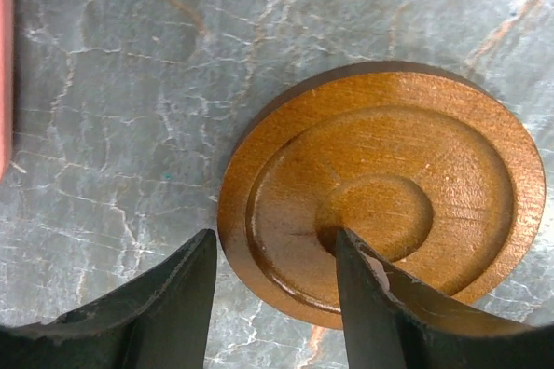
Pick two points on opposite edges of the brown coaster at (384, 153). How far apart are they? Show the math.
Actual size ~ 10.5 cm
Edges: (218, 221), (540, 158)
Size in the image = sqrt((540 - 218)**2 + (221 - 158)**2) = 328 px
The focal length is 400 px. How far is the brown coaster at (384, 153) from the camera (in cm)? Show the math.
Distance from the camera = focal length * actual size / size in the image = 400 * 10.5 / 328 = 12.8 cm
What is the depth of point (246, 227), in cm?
14.2
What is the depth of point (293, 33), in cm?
11.6
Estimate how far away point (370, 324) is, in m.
0.091
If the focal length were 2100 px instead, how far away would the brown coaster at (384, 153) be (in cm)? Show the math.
Distance from the camera = focal length * actual size / size in the image = 2100 * 10.5 / 328 = 67.2 cm
